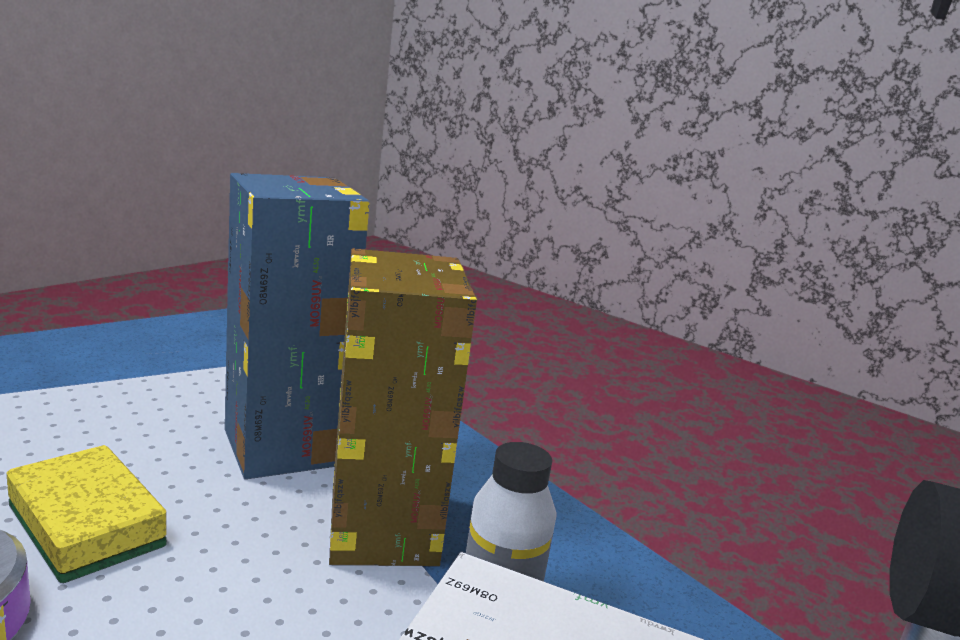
[INFO] the box at <399, 407> depth estimate: 42 cm.
[INFO] sensor-to-sponge at <85, 512> distance: 43 cm.
[INFO] camera range to point <641, 427>: 265 cm.
[INFO] spatial distance the sponge at <85, 512> to point <383, 538>: 17 cm.
[INFO] distance camera to point <383, 538>: 45 cm.
[INFO] closer to camera (point <114, 471> vs point <558, 380>): Point <114, 471>.
